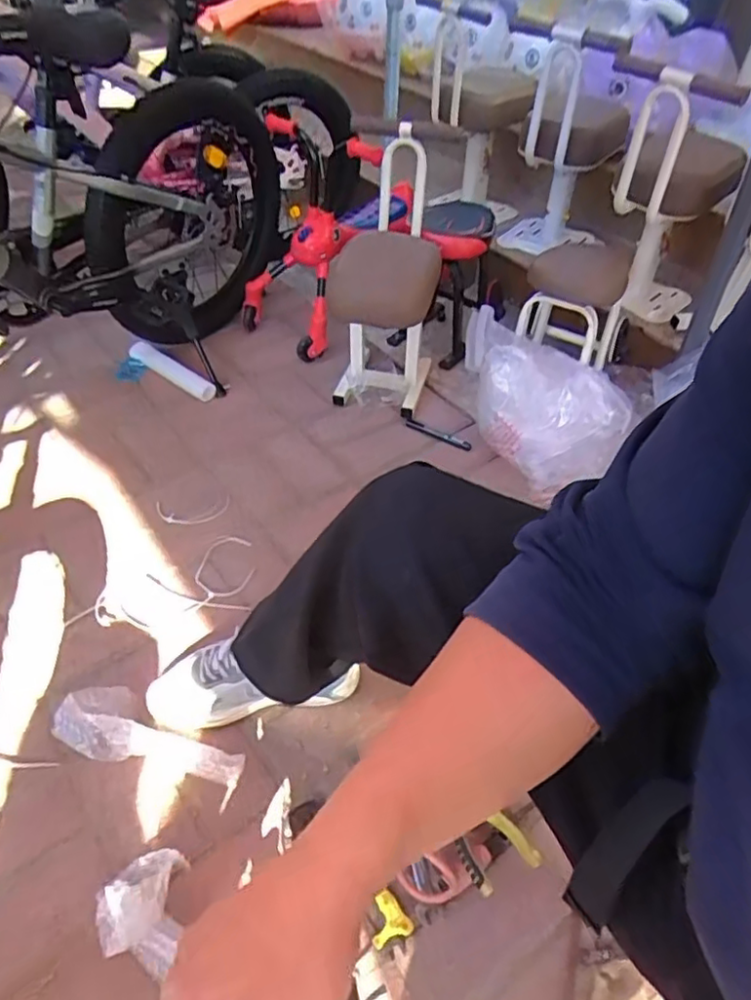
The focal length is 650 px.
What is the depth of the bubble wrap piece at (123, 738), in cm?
83.2
